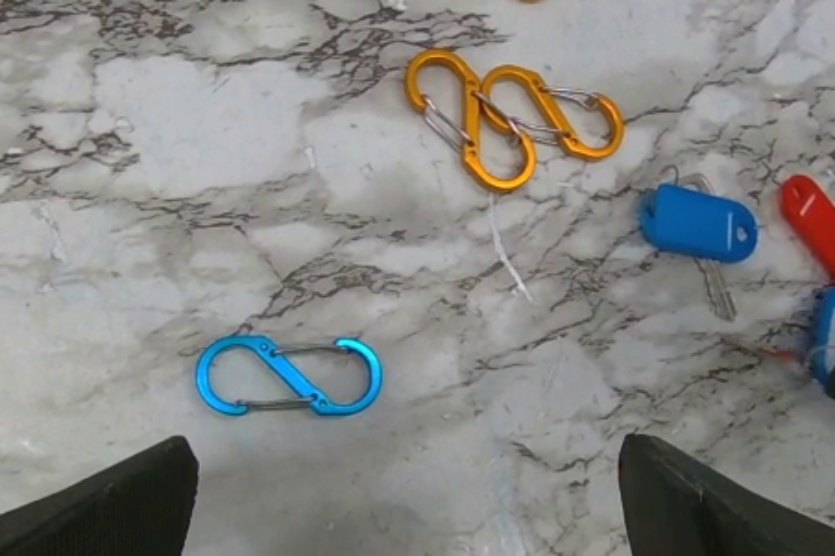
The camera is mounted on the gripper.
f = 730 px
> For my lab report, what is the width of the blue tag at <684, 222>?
0.9 inches
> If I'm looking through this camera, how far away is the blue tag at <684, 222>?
9.6 inches
